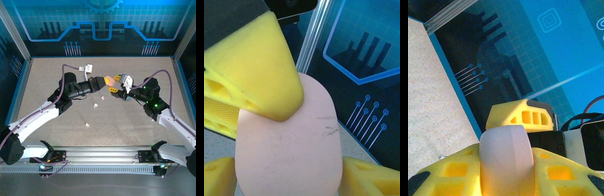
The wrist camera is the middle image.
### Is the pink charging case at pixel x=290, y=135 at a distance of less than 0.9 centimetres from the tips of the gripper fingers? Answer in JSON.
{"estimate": false}

